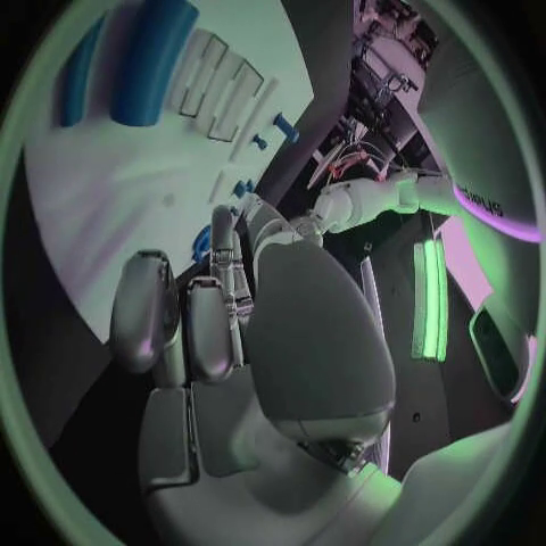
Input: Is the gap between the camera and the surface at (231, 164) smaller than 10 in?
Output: Yes
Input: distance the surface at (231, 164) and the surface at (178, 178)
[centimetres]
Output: 9.4 cm
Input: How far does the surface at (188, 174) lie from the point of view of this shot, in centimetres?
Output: 14.6 cm
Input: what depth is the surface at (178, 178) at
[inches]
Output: 5.3 in
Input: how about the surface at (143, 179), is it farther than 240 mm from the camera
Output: No
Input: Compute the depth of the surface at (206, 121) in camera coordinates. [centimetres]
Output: 10.4 cm
